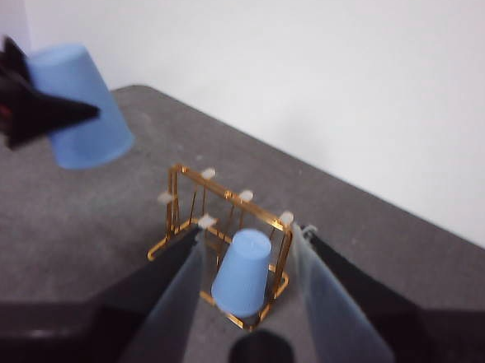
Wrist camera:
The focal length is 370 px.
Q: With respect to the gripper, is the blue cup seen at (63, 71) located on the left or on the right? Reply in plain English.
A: The blue cup seen at (63, 71)? left.
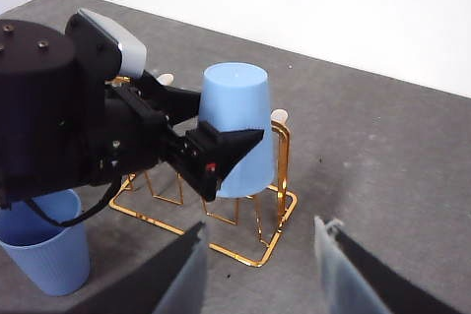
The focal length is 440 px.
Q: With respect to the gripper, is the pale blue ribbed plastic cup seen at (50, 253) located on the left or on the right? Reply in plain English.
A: The pale blue ribbed plastic cup seen at (50, 253)? left.
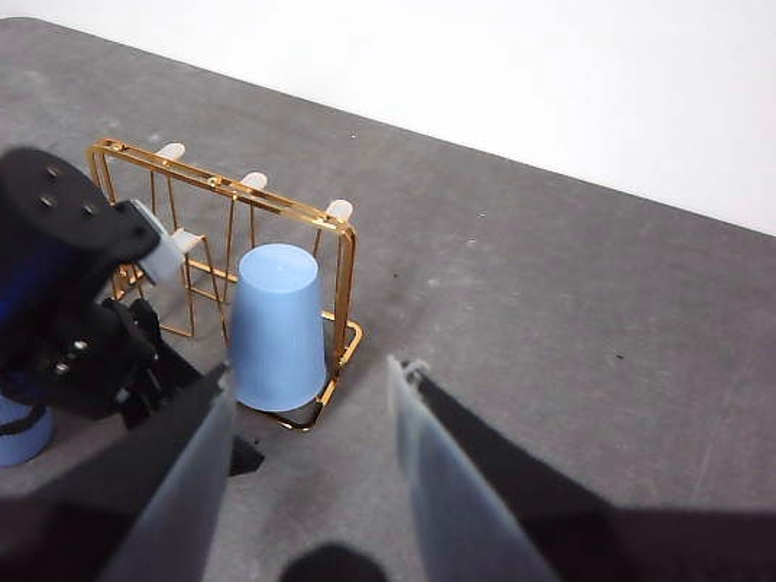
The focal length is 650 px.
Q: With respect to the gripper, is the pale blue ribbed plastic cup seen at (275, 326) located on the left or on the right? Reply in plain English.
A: The pale blue ribbed plastic cup seen at (275, 326)? left.
